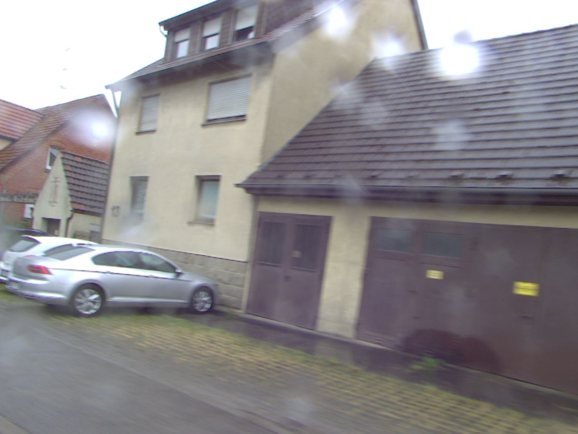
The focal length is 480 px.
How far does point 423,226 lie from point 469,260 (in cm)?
116

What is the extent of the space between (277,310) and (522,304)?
18.8 feet

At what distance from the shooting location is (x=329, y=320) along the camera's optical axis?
34.7 feet

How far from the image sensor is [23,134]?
31115 millimetres

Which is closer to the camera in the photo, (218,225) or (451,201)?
(451,201)

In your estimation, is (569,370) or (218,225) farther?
(218,225)

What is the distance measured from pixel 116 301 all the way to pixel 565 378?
855cm

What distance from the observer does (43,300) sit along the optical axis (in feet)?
30.1

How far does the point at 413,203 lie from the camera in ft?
31.8

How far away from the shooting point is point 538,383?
757 cm

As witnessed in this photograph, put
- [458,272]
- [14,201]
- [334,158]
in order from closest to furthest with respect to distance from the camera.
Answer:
[458,272], [334,158], [14,201]

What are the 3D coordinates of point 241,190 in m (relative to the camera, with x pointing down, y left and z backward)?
(-0.68, 1.28, -13.17)

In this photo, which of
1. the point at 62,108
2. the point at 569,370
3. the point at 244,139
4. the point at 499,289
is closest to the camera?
the point at 569,370

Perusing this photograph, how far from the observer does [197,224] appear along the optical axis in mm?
14208

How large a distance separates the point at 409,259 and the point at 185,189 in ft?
26.0

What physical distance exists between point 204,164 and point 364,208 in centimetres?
590

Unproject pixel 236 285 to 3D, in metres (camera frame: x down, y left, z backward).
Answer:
(1.76, 1.40, -12.75)

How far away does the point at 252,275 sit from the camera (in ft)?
40.7

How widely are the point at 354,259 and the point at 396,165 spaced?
2.13m

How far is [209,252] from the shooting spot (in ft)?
44.8

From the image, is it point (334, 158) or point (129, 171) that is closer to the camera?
point (334, 158)

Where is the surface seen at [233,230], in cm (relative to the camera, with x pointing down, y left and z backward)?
(36, 149, -1310)

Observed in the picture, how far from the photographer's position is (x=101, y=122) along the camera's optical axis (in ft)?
100
